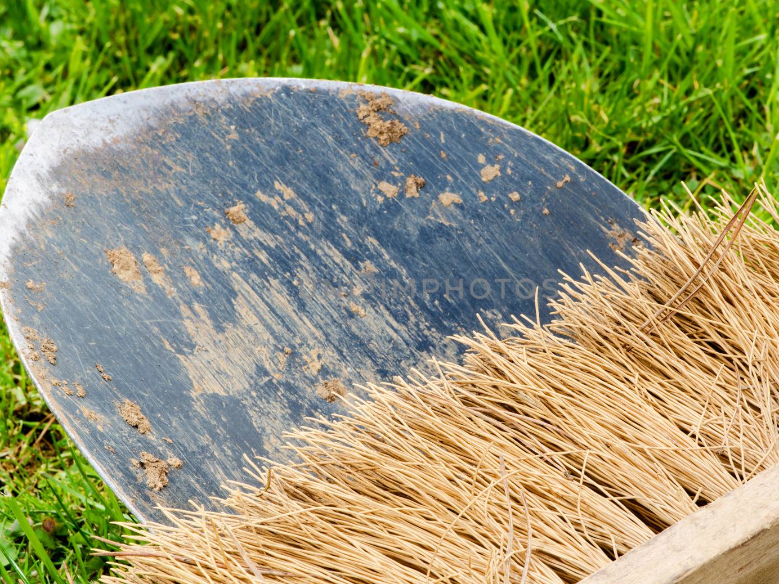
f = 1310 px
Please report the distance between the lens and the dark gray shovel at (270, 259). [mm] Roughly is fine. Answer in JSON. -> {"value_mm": 493}
